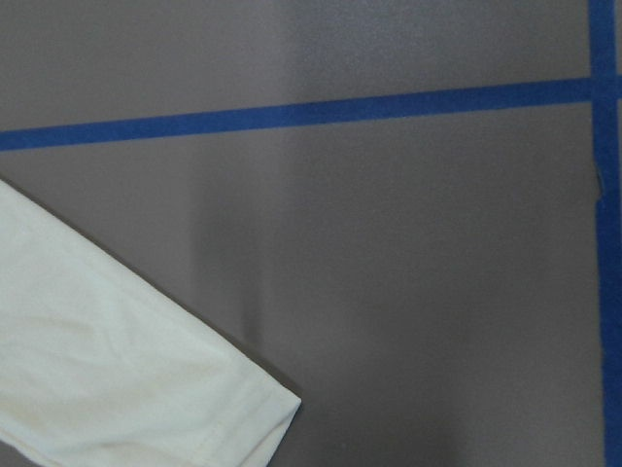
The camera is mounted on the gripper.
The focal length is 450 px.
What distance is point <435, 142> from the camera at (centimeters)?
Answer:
19.6 cm
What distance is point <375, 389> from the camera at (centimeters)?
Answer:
20.4 cm
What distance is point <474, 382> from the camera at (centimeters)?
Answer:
19.6 cm
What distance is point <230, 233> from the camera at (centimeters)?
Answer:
21.2 cm
